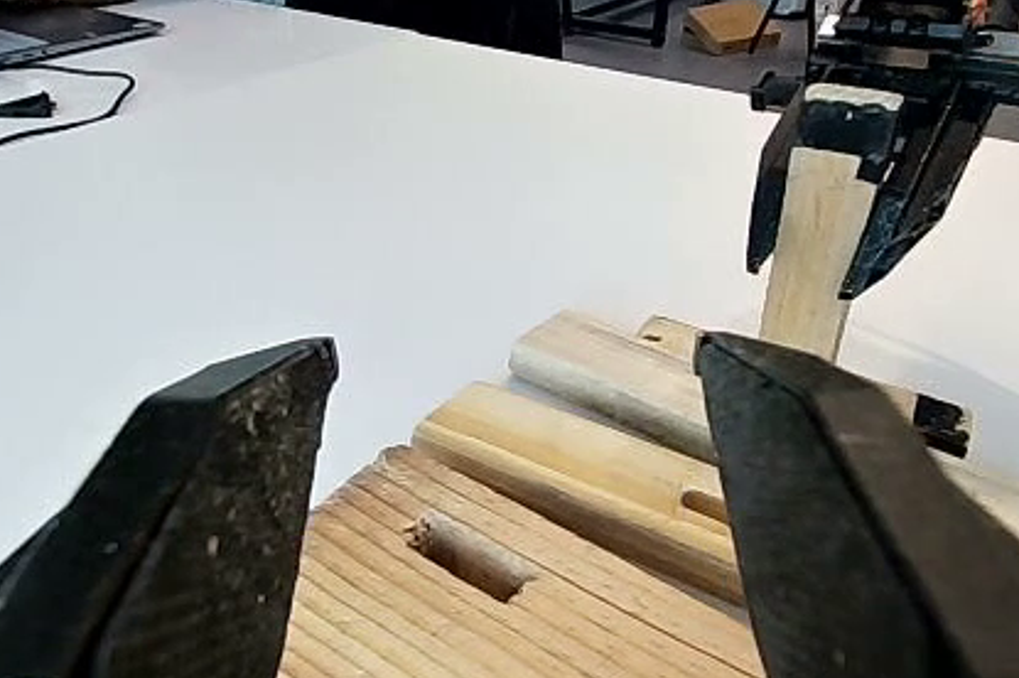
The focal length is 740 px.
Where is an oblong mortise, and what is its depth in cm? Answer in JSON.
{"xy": [440, 541], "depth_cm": 22.7}
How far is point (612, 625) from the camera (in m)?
0.202
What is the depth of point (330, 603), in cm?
20.7
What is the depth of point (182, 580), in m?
0.061
